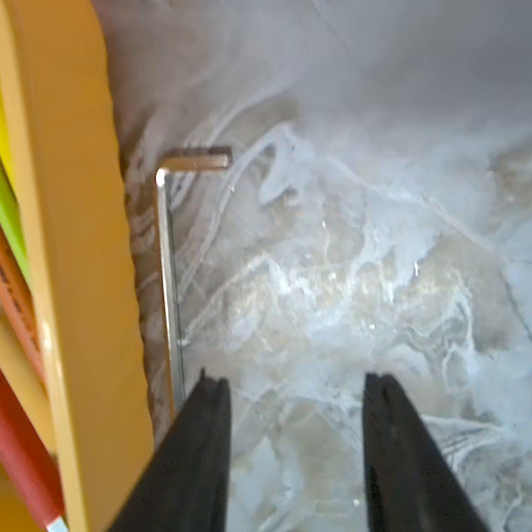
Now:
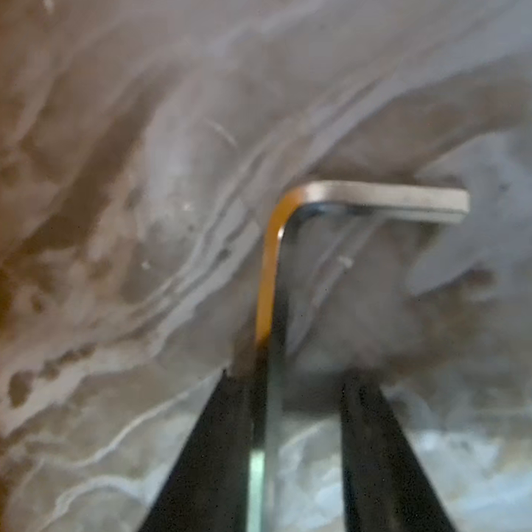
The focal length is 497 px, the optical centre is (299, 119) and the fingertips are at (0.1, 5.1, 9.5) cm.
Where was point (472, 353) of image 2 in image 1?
[295, 235]
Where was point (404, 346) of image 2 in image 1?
[263, 233]
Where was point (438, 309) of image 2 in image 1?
[275, 210]
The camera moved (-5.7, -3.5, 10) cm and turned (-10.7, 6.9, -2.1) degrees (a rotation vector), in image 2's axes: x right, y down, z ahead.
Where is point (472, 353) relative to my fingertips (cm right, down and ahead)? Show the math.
In image 1: (295, 235)
Lens distortion: small
Without the rotation = (295, 235) rotated by (10.7, -6.9, 2.1) degrees = (233, 139)
Shift in x = 233 - 472 = -239 px
Pixels from centre = 233 - 299 = -66 px
Depth = (focal length * move right - pixels from centre * move ahead) / shift = (497 * (-5.7) - (-66) * 10) / (-239) = (-2832.9 - (-660)) / (-239) = -2172.9 / (-239) = 9.1 cm
Right of the camera ~ 3.2 cm
Down from the camera ~ 4.0 cm
Offset = (right, down, depth) - fingertips = (3.2, 4.0, 9.1) - (0.1, 5.1, 9.5) = (3.1, -1.1, -0.4) cm
Between the fingers? maybe
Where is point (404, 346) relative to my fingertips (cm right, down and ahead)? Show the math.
In image 1: (263, 233)
Lens distortion: small
Without the rotation = (263, 233) rotated by (10.7, -6.9, 2.1) degrees = (201, 137)
Shift in y = 137 - 346 = -209 px
Pixels from centre = 137 - 119 = 18 px
Depth = (focal length * move down - pixels from centre * move ahead) / shift = (497 * (-3.5) - 18 * 10) / (-209) = (-1739.5 - 180) / (-209) = -1919.5 / (-209) = 9.2 cm
Right of the camera ~ 1.9 cm
Down from the camera ~ 3.9 cm
Offset = (right, down, depth) - fingertips = (1.9, 3.9, 9.2) - (0.1, 5.1, 9.5) = (1.8, -1.2, -0.3) cm
Between the fingers? maybe
